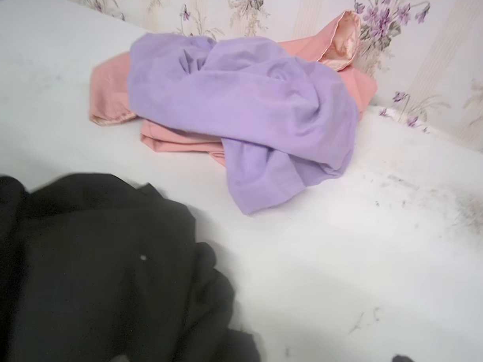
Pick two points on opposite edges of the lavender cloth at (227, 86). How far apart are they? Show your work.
Real size ≈ 32.6 cm
Endpoints: (171, 34), (328, 178)
Size in the image = √((328 - 171)² + (178 - 34)²) = 213 px
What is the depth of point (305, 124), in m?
0.302
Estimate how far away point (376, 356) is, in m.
0.244
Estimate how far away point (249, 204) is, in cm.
29.6
